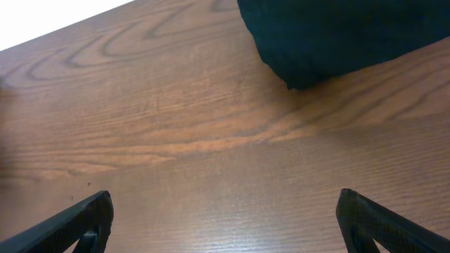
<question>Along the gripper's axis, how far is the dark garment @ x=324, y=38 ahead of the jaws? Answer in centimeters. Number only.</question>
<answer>24.2</answer>
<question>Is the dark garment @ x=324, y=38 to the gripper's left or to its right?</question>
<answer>right</answer>
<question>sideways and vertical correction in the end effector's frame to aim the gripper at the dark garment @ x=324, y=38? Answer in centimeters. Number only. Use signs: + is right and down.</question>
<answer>(12.9, -5.2)</answer>
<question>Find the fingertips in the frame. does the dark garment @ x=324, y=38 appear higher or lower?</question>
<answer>higher</answer>
